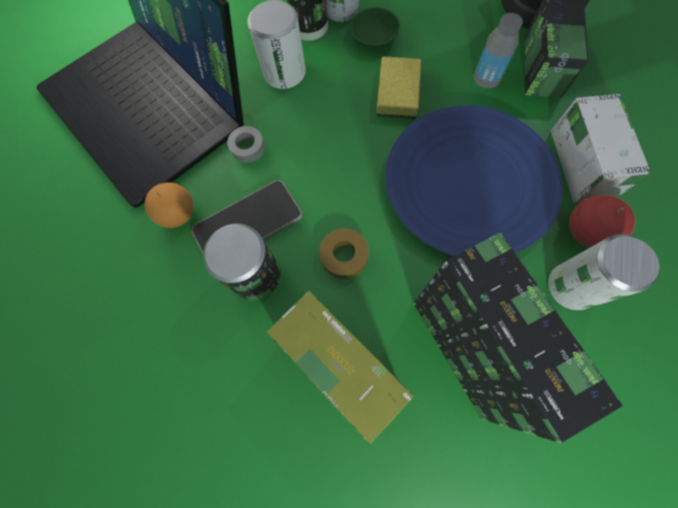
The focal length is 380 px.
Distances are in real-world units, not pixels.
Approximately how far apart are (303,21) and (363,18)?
0.111 meters

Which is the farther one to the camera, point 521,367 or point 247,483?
point 247,483

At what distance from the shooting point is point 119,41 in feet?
2.276

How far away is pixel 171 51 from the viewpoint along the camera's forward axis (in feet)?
2.159

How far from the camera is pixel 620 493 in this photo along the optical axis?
45.6 centimetres

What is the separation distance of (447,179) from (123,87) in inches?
22.36

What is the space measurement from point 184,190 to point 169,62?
280 millimetres

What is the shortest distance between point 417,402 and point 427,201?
0.940 ft

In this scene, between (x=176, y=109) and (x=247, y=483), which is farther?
(x=176, y=109)

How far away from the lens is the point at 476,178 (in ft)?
1.932

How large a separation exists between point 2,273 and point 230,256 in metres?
0.394

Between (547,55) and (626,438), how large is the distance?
1.739 feet

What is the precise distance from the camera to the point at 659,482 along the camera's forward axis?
0.458 metres

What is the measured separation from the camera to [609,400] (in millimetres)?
305

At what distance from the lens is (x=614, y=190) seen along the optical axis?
0.545 m

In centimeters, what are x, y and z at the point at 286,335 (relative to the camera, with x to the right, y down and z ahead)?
(-5.9, 9.1, 42.6)

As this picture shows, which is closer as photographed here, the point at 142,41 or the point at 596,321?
the point at 596,321

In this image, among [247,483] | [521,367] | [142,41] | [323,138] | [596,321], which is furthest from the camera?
[142,41]

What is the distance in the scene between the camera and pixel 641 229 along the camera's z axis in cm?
55.7

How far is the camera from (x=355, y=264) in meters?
0.537

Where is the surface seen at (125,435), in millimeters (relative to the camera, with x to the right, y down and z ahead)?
(-277, 235, 496)

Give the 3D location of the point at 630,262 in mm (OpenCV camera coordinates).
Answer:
(318, 10, 418)

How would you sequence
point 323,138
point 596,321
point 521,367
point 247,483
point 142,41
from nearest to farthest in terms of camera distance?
point 521,367 → point 247,483 → point 596,321 → point 323,138 → point 142,41
